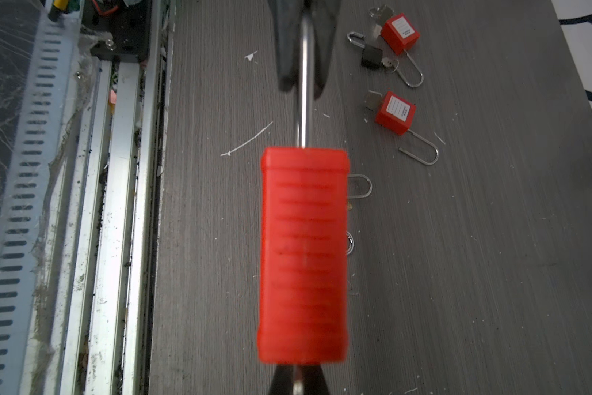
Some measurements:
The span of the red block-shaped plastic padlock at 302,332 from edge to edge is 20 millimeters.
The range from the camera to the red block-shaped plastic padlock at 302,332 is 56 millimeters.
